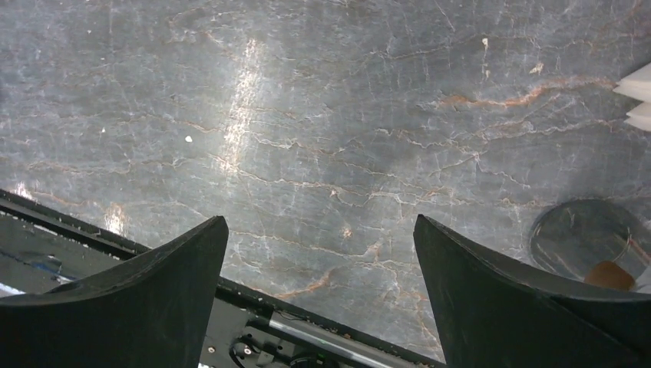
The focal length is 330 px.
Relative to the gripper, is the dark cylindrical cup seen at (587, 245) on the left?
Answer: no
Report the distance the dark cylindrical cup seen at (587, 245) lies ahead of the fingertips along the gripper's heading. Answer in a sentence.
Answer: Projected onto the approach axis, the distance from the fingertips to the dark cylindrical cup seen at (587, 245) comes to 0.07 m.
